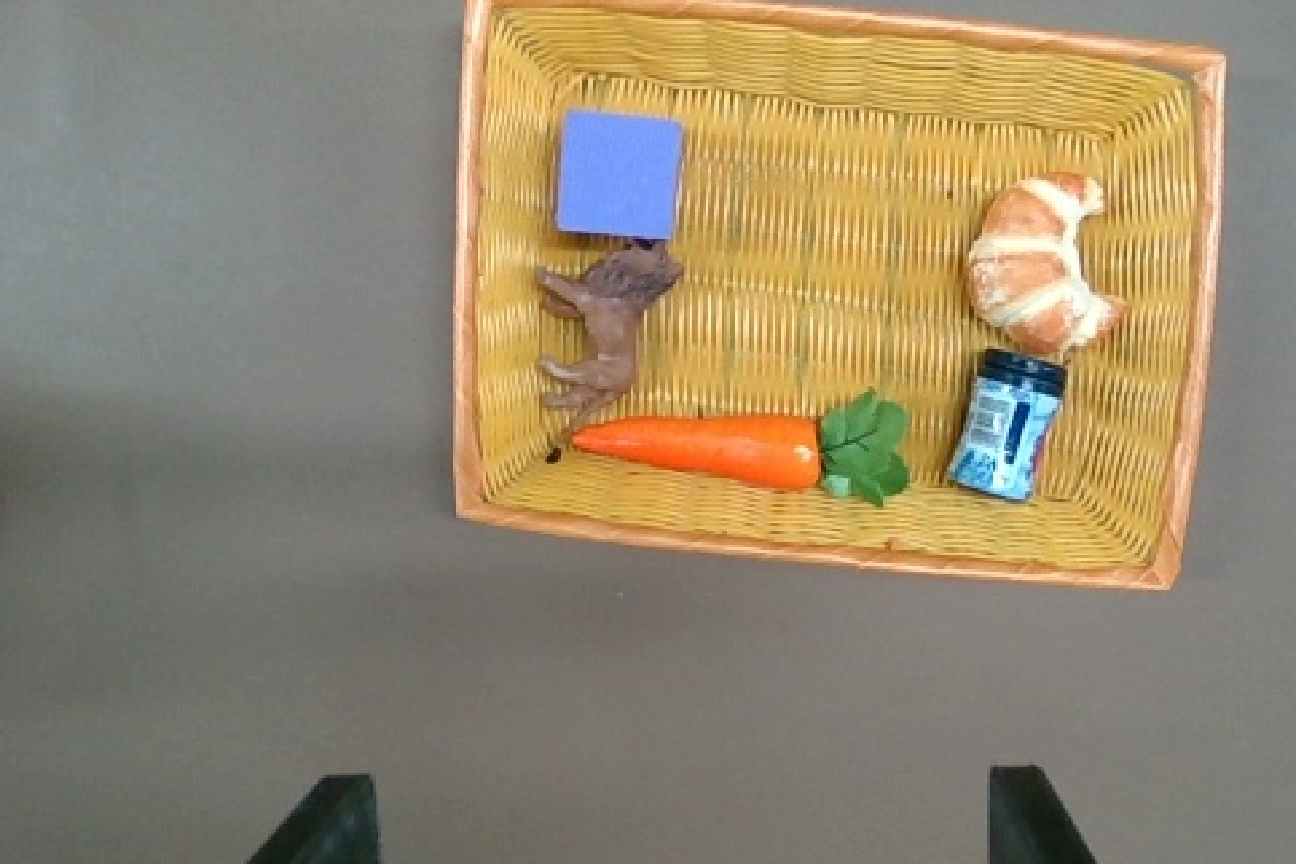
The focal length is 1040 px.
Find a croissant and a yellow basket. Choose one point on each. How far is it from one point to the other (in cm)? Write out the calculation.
Croissant: at (1034, 296), depth ≈ 55.5 cm
Yellow basket: at (854, 140), depth ≈ 59.0 cm
Gap in the image plane ≈ 13.1 cm
Depth gap = 59.0 − 55.5 = 3.5 cm
Total distance = √(gap in the image plane² + depth gap²) = √(13.1² + 3.5²) = 13.6 cm
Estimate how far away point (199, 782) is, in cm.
63.0
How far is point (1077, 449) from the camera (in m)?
0.607
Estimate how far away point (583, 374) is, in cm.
58.1
